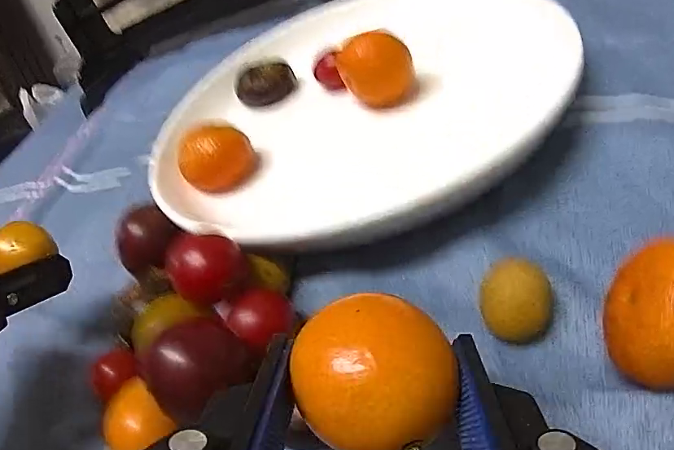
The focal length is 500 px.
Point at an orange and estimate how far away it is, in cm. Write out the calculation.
Pixel: (373, 371)
Edges: (292, 386), (455, 366)
Size in the image = √((455 − 292)² + (386 − 366)²) = 164 px
Physical size ≈ 3.5 cm
Distance from the camera = focal length × physical size ÷ size in the image = 500 × 3.5 ÷ 164 = 10.7 cm
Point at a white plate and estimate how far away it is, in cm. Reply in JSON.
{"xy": [346, 172], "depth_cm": 25.6}
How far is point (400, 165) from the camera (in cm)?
24.6
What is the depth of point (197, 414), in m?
0.147
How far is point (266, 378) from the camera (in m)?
0.098
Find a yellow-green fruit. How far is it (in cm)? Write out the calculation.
Pixel: (514, 290)
Edges: (515, 258), (515, 342)
Size in the image = 342 − 258 = 84 px
Physical size ≈ 2.8 cm
Distance from the camera = focal length × physical size ÷ size in the image = 500 × 2.8 ÷ 84 = 16.7 cm
